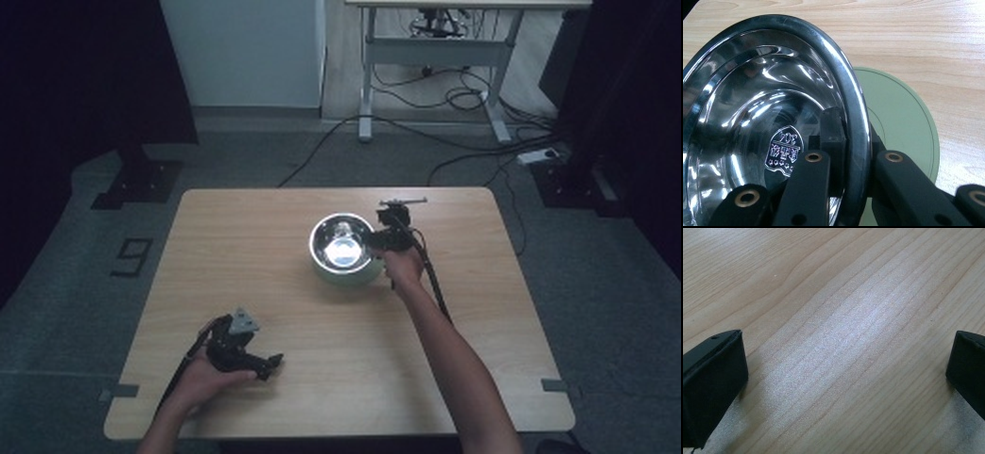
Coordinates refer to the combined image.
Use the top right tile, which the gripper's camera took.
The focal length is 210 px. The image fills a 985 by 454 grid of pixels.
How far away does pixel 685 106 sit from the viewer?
15.8cm

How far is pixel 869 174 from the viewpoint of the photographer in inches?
3.01

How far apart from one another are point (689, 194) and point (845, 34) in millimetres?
217

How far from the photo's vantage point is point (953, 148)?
0.505 feet

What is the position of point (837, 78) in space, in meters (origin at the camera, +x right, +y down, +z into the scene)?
(0.001, -0.015, 0.088)

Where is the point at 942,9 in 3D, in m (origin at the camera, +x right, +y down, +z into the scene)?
(0.108, -0.104, 0.210)

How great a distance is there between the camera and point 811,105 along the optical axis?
160 millimetres

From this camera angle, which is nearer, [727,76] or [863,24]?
[727,76]

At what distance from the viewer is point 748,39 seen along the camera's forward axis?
0.13 m

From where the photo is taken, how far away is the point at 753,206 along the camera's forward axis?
0.05 metres

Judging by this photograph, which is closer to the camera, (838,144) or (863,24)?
(838,144)

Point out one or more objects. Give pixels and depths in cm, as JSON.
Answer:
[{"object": "steel bowl", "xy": [741, 131], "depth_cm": 17.6}, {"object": "green dish", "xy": [901, 123], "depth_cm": 17.0}]

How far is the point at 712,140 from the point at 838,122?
0.14 metres

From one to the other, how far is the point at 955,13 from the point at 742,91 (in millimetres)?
213

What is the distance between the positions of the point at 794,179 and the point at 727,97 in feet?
0.46

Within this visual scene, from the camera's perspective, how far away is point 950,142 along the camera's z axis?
15.6 centimetres

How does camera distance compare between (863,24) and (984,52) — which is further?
(863,24)

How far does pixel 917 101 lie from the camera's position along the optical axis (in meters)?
0.17
